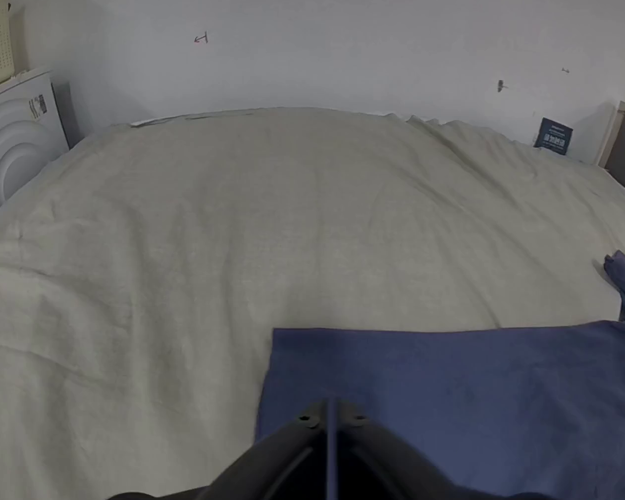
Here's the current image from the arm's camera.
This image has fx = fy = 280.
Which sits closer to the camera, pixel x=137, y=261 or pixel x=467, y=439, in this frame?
Pixel x=467, y=439 is closer.
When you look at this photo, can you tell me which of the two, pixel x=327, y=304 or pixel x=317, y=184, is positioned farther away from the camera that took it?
Pixel x=317, y=184, by depth.
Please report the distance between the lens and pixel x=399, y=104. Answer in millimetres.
It's roughly 816 mm from the lens.
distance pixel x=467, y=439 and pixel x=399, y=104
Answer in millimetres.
Best guess: 919 mm.
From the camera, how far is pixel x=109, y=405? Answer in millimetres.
Its depth is about 157 mm.
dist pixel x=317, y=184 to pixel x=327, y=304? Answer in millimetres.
About 212 mm, straight-line.
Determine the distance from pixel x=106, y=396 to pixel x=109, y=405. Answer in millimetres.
Somewhere around 8 mm.
